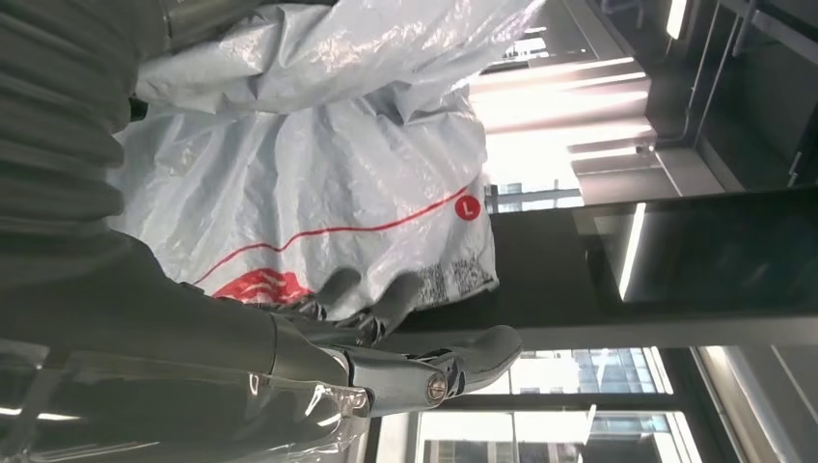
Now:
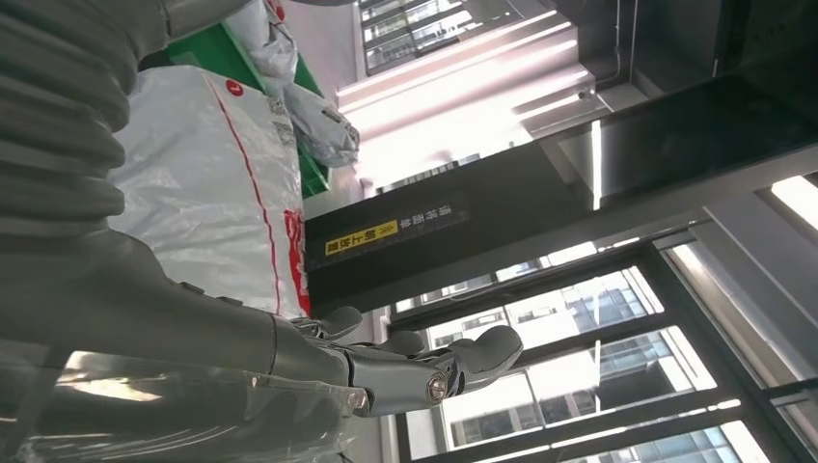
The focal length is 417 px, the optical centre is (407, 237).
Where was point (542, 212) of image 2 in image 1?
[553, 298]
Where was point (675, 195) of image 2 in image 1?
[717, 321]
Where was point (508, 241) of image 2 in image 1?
[506, 322]
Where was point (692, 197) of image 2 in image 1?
[737, 328]
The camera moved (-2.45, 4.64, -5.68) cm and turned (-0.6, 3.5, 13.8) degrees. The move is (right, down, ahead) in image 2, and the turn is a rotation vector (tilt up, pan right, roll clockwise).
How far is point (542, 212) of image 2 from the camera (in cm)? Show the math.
In image 1: (553, 298)
Lens distortion: small
Corrected for the turn = (553, 298) rotated by (0.6, -3.5, -13.8) degrees = (535, 260)
Disparity in y = 260 − 212 = 48 px
Pixels from centre = 260 − 237 = 23 px
Depth = (focal length × move down − pixels from centre × move ahead) ÷ disparity = (417 × 4.64 − 23 × (-5.68)) ÷ 48 = (1934.88 − (-130.64)) ÷ 48 = 2065.52 ÷ 48 = 43.0 cm
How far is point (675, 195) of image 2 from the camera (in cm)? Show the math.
In image 1: (717, 321)
Lens distortion: small
Corrected for the turn = (717, 321) rotated by (0.6, -3.5, -13.8) degrees = (689, 243)
Disparity in y = 243 − 195 = 48 px
Pixels from centre = 243 − 237 = 6 px
Depth = (focal length × move down − pixels from centre × move ahead) ÷ disparity = (417 × 4.64 − 6 × (-5.68)) ÷ 48 = (1934.88 − (-34.08)) ÷ 48 = 1968.96 ÷ 48 = 41.0 cm
